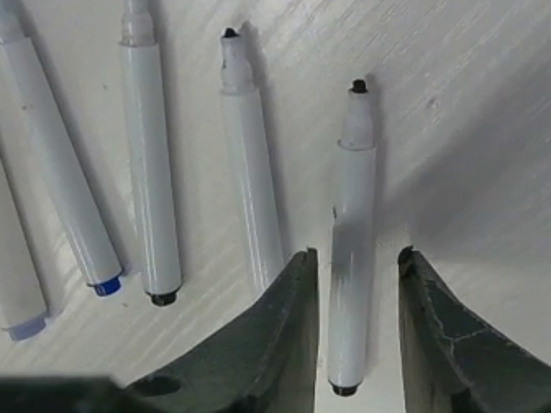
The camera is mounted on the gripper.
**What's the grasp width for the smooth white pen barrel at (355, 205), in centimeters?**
The real-world width of the smooth white pen barrel at (355, 205) is close to 1.0 cm.

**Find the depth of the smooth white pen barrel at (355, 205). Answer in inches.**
The smooth white pen barrel at (355, 205) appears at a camera distance of 6.0 in.

